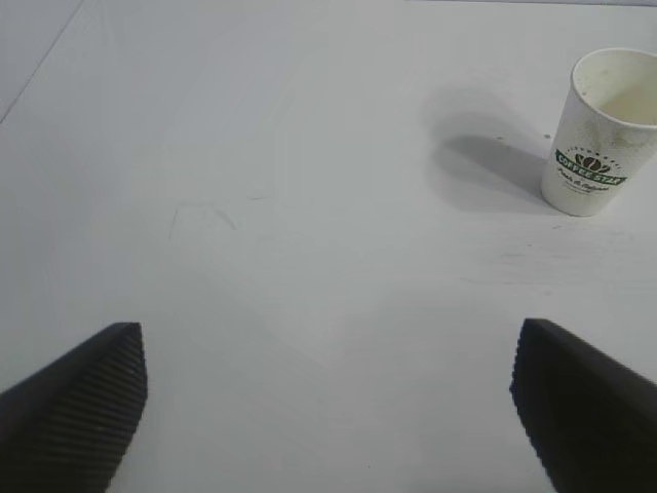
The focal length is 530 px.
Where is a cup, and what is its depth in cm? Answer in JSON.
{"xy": [606, 139], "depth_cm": 37.5}
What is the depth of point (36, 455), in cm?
8.0
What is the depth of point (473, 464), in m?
0.338
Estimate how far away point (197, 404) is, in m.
0.364
